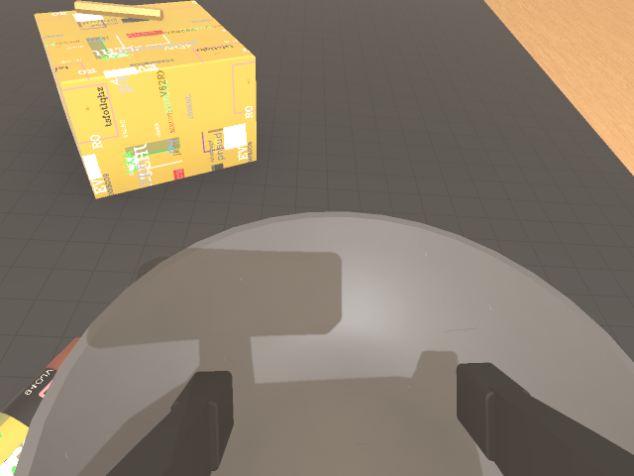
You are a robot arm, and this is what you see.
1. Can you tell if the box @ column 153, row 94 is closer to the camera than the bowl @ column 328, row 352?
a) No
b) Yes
a) No
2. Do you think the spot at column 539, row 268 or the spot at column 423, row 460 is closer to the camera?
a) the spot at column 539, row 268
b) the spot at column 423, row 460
b) the spot at column 423, row 460
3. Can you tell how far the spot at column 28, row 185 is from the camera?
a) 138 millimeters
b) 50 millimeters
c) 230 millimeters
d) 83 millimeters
c) 230 millimeters
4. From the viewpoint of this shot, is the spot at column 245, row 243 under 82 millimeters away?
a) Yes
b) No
b) No
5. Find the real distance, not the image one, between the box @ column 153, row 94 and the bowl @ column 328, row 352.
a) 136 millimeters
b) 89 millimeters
a) 136 millimeters
